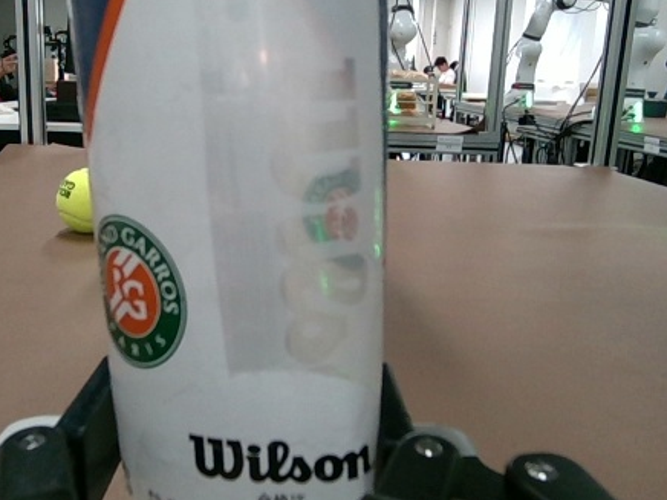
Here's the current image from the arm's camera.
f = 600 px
fingertips to the ball at 75,202 under 26 centimeters? Yes or no?
no
fingertips to the can at 240,196 under 14 centimeters? Yes or no?
yes
